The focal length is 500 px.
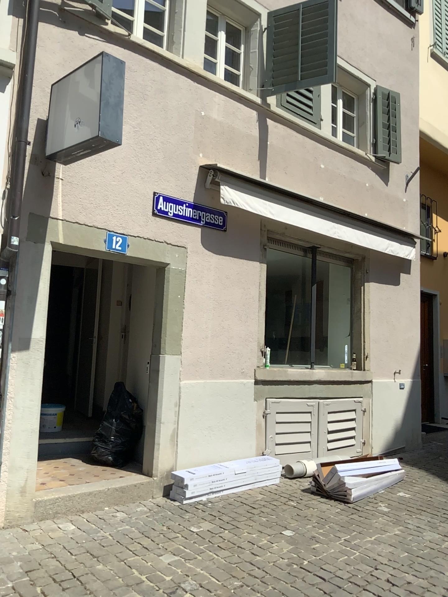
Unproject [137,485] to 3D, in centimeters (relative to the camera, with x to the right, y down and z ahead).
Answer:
(-77, 166, 439)

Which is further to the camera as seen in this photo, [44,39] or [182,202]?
[182,202]

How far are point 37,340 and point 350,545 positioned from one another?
273cm

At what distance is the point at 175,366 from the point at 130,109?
234cm

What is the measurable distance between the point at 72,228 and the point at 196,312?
1.43m

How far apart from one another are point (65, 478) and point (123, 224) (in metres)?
2.21

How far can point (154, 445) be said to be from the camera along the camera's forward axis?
4.61 metres

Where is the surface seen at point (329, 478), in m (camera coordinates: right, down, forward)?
(0.96, 1.68, 4.60)

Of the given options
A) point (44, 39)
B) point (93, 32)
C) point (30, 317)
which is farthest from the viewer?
point (93, 32)

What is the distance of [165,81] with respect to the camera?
4723 millimetres

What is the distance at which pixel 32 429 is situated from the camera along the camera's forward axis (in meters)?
3.65

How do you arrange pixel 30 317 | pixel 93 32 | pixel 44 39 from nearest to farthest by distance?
pixel 30 317 → pixel 44 39 → pixel 93 32

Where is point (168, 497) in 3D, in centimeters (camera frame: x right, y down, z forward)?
(-50, 175, 434)

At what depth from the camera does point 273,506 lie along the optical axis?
430cm

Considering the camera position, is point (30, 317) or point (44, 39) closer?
point (30, 317)

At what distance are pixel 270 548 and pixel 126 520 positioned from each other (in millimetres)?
1124

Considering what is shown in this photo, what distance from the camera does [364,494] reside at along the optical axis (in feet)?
15.3

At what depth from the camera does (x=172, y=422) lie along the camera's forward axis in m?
4.58

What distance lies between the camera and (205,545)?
3.40 metres

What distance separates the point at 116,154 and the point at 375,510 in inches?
151

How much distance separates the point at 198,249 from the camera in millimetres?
4871

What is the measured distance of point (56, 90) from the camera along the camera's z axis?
12.1ft
